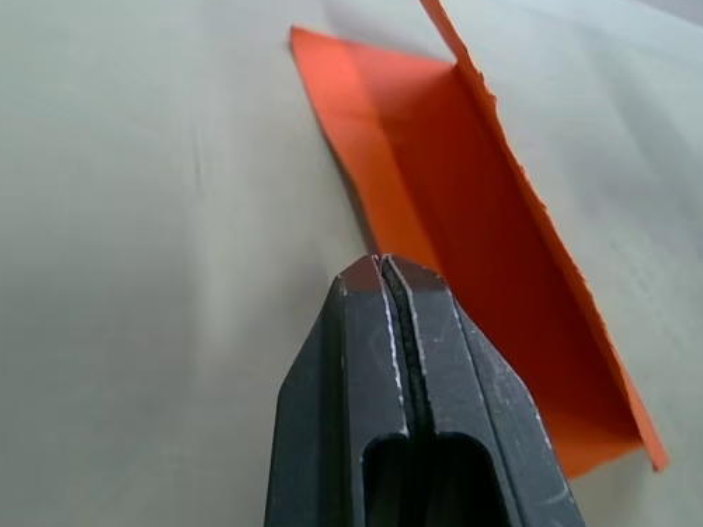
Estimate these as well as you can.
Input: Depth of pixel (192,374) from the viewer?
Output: 10.3 cm
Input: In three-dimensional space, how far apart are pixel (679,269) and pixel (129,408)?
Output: 19.6 cm
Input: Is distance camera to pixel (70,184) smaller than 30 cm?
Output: yes
